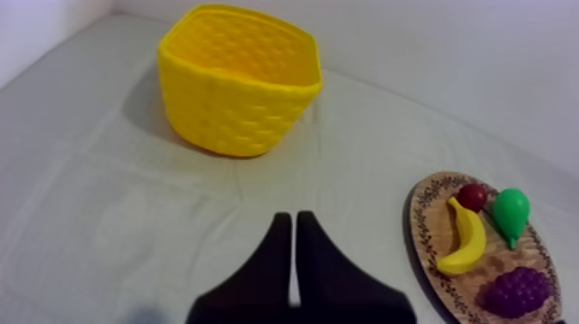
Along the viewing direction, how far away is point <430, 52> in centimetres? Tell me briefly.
Roughly 63.3 cm.
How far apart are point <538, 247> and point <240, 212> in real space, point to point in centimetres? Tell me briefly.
Roughly 47.6 cm in a straight line.
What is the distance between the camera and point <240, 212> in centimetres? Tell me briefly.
About 35.2 cm from the camera.
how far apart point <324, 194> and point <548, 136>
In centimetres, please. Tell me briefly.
Straight line: 74.2 cm.
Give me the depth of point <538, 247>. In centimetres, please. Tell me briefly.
Depth: 42.4 cm.
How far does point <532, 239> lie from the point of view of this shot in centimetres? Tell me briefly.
Estimated at 43.7 cm.
